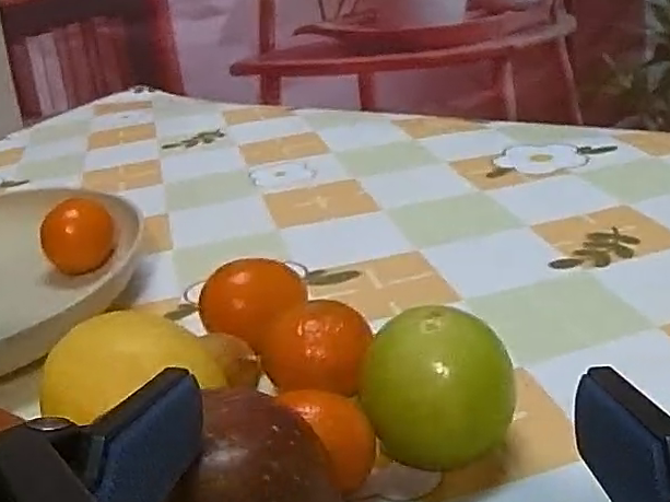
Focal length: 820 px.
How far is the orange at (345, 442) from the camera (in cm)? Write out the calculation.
Physical size ≈ 2.9 cm
Endpoints: (309, 390), (368, 476)
Size in the image = sqrt((368 - 309)^2 + (476 - 390)^2) = 104 px
Depth = focal length * physical size / size in the image = 820 * 2.9 / 104 = 22.9 cm
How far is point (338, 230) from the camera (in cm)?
41.1
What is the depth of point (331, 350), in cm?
25.9
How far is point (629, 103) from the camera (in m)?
1.15
